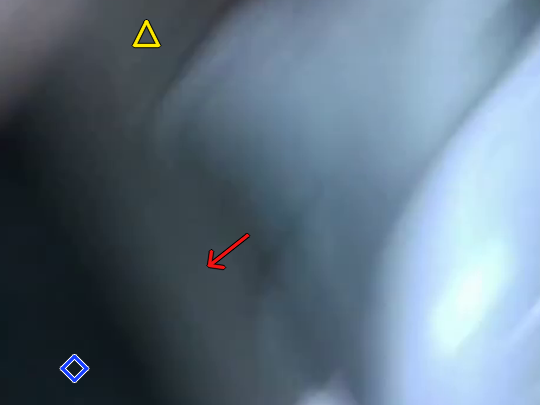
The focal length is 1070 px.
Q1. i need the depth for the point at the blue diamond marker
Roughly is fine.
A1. 11 inches

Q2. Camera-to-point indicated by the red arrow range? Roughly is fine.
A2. 11 inches

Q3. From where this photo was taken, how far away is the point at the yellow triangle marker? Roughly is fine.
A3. 11 inches

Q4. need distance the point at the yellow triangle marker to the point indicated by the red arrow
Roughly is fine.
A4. 2 inches

